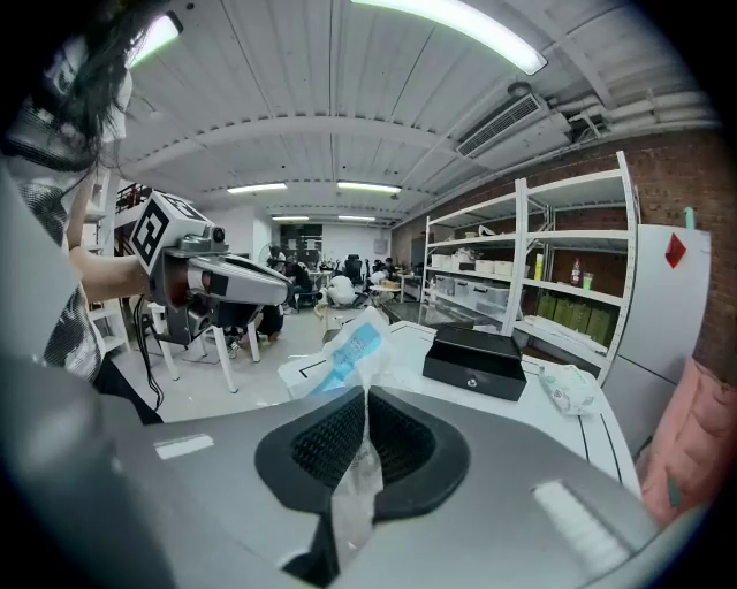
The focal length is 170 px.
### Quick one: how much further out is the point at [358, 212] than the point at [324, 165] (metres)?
Roughly 2.67 metres.

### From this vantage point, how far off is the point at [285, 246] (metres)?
Roughly 5.74 metres.

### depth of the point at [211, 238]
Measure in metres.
Roughly 0.16 metres.

